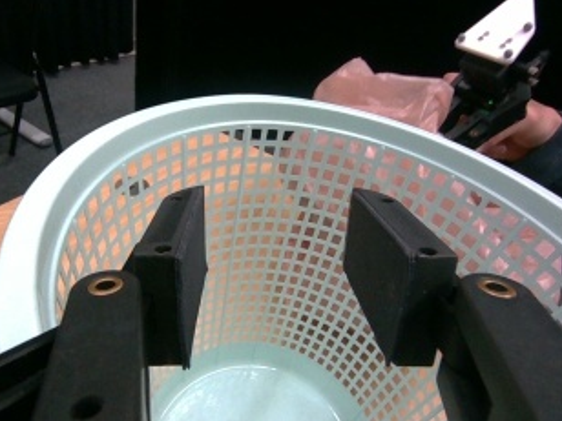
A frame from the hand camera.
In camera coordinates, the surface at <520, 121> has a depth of 16 in.
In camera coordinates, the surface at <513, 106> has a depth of 15 in.
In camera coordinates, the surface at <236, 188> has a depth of 10 in.
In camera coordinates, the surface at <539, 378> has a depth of 2 in.
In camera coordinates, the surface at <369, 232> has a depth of 4 in.
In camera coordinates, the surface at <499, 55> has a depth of 13 in.
